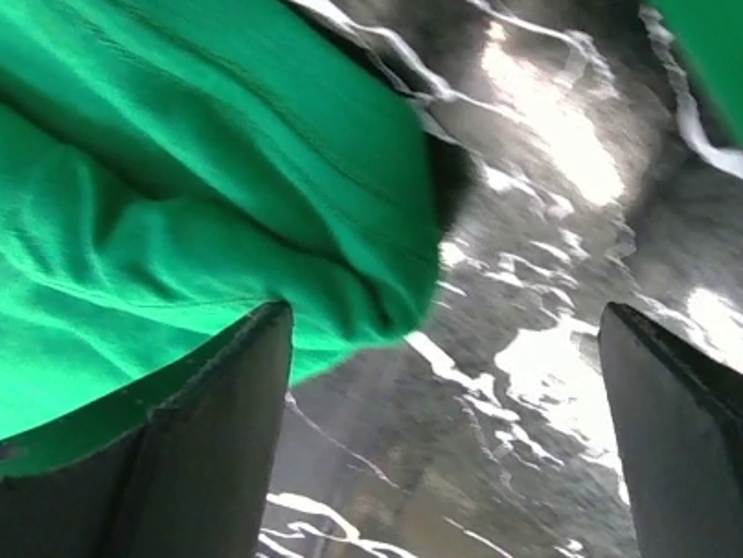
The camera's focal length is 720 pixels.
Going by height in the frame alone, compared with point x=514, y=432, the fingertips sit higher.
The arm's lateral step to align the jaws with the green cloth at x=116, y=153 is 7.2 centimeters left.
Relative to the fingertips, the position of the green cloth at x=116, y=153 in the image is higher.
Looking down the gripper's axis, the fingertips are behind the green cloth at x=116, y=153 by 3.2 centimeters.
